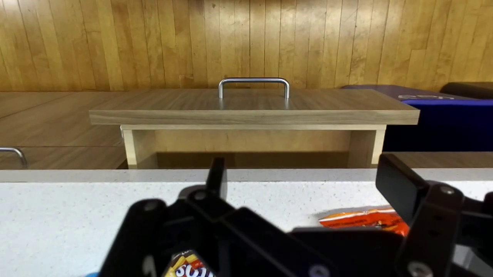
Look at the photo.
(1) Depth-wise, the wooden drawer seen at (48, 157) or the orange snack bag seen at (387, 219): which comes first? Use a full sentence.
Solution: Between the orange snack bag seen at (387, 219) and the wooden drawer seen at (48, 157), the nearer to the camera turns out to be the orange snack bag.
